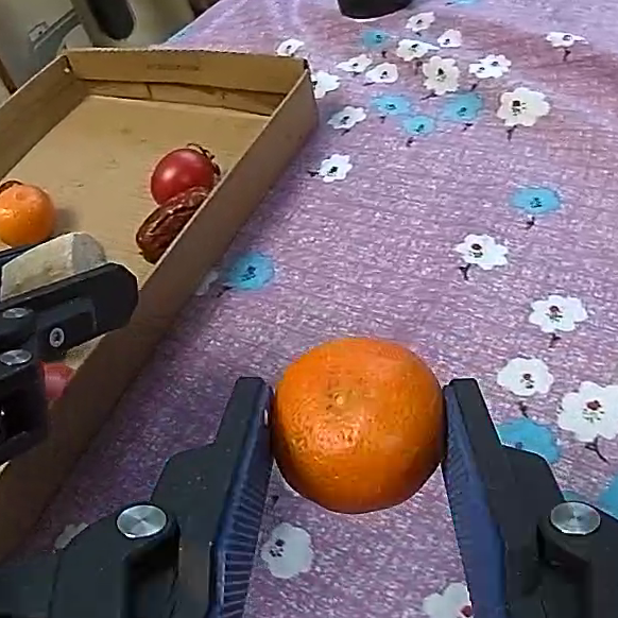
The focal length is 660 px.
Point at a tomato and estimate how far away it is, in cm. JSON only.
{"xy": [184, 170], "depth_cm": 30.9}
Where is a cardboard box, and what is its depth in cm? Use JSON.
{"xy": [89, 132], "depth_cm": 39.8}
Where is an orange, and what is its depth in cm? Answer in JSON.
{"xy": [355, 418], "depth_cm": 10.6}
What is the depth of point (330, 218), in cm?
30.1
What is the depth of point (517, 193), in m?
0.281
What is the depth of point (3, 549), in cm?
19.5
